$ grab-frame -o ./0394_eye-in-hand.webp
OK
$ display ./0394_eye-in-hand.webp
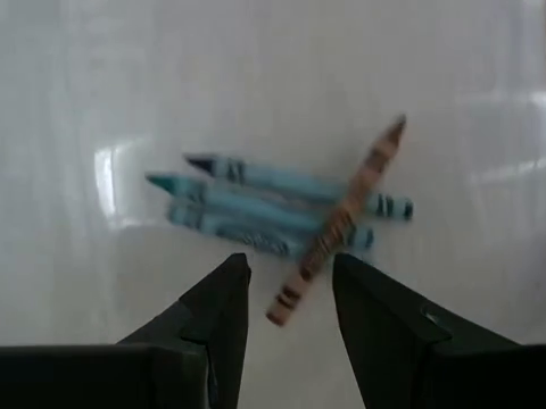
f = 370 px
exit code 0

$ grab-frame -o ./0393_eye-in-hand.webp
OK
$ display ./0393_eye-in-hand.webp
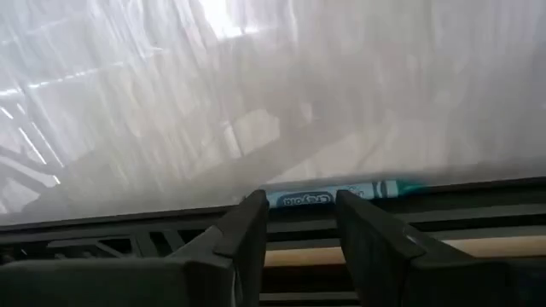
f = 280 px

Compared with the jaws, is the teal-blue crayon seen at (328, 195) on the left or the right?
right

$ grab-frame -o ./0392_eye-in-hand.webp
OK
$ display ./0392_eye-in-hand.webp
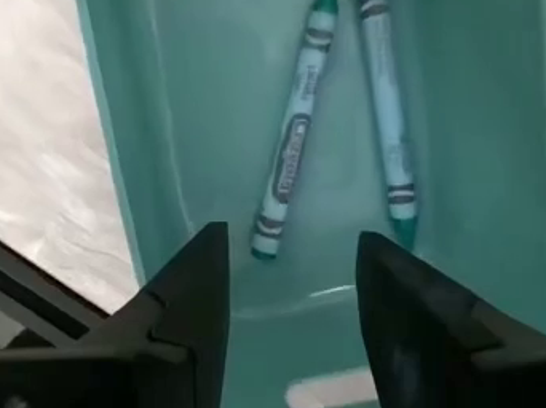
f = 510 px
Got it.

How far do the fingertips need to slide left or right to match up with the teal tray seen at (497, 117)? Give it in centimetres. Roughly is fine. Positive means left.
-5

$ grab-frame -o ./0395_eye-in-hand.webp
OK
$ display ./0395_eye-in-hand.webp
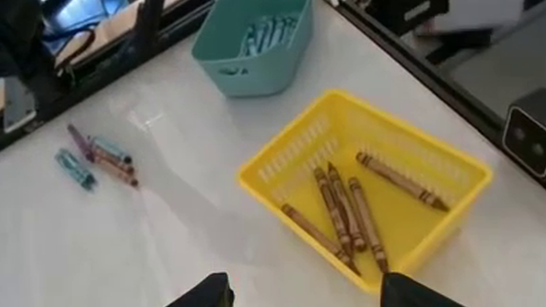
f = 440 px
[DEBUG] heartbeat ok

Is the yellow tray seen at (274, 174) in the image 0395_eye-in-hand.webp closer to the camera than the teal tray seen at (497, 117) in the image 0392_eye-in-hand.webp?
No

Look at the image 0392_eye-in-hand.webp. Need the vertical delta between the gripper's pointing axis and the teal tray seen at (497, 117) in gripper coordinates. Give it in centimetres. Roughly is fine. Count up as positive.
2

